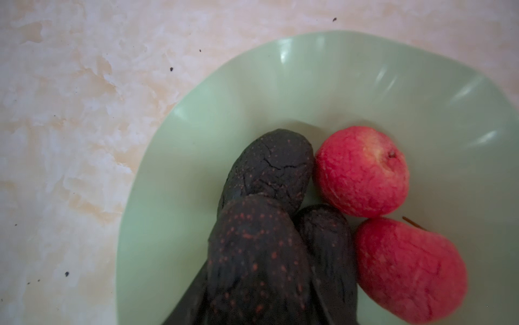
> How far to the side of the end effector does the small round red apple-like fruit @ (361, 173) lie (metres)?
About 0.061 metres to the right.
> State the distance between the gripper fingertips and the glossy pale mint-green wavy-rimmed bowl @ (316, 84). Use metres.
About 0.108 metres from the glossy pale mint-green wavy-rimmed bowl @ (316, 84).
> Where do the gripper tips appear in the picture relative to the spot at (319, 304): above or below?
The gripper tips appear above the spot at (319, 304) in the picture.
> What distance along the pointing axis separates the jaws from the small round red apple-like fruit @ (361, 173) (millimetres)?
Close to 28 millimetres.
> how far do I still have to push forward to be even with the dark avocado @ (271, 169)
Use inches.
Around 1.3 inches to go.
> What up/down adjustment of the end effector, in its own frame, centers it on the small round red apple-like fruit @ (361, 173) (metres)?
The up/down offset of the small round red apple-like fruit @ (361, 173) from the tool axis, in the gripper frame, is 0.035 metres up.
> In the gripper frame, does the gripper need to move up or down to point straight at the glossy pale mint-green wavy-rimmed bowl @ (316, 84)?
In the gripper's frame, pointing straight at the glossy pale mint-green wavy-rimmed bowl @ (316, 84) requires the gripper to move up.
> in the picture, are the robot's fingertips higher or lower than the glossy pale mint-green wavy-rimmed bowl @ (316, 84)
In the picture, the robot's fingertips appear lower than the glossy pale mint-green wavy-rimmed bowl @ (316, 84).
